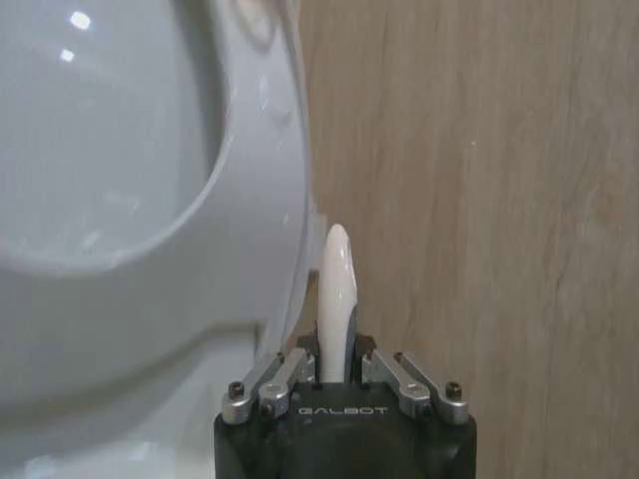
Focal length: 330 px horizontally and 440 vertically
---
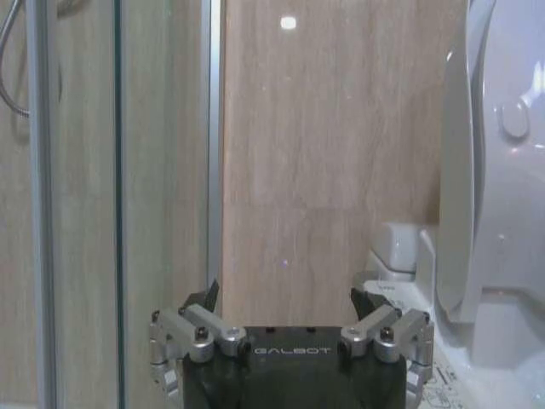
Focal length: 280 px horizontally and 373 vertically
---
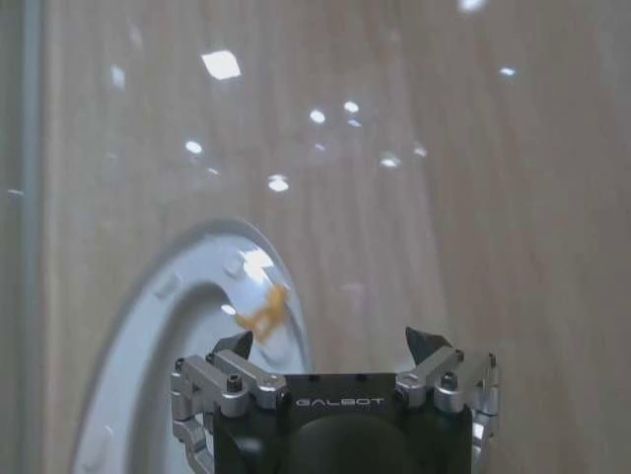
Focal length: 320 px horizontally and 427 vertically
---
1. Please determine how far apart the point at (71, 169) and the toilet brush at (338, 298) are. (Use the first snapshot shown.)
8.4 inches.
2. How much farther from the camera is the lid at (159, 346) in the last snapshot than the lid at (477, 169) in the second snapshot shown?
7.9 inches.
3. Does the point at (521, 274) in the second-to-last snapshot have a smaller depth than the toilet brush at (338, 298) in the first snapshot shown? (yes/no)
No.
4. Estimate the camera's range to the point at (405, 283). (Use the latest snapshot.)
30.8 inches.
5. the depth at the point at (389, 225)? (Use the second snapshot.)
22.6 inches.
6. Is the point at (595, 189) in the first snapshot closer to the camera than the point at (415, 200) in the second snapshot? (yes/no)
Yes.
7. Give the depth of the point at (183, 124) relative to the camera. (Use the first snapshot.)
11.3 inches.
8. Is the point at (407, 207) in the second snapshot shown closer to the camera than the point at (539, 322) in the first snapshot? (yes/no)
No.
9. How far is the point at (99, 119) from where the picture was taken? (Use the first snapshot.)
10.1 inches.
